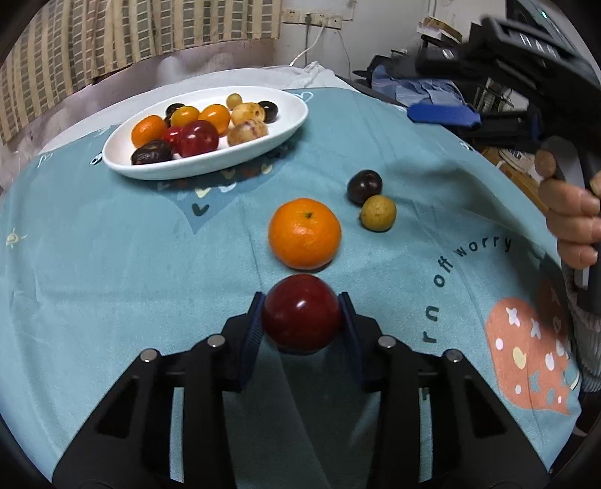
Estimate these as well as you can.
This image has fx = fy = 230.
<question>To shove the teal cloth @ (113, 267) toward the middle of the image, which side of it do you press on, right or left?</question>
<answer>left</answer>
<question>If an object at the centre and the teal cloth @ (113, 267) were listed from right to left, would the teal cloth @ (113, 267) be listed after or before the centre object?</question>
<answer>after</answer>
